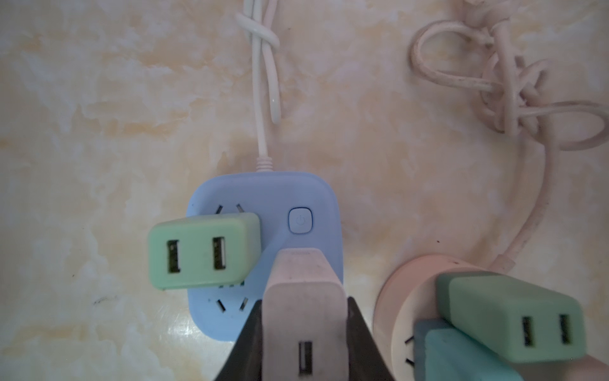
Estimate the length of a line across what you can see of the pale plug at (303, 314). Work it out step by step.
Real span ≈ 3.1 cm
Endpoints: (262, 314), (347, 314)
Apparent span = 347 − 262 = 85 px
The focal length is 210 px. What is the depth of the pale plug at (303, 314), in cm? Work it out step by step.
Depth = focal length × real span / apparent span = 210 × 3.1 / 85 = 7.7 cm
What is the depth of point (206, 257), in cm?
8.3
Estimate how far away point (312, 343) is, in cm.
7.7
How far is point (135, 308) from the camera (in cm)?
14.9
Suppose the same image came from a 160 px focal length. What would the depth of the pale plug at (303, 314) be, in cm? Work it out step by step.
Depth = focal length × real span / apparent span = 160 × 3.1 / 85 = 5.8 cm
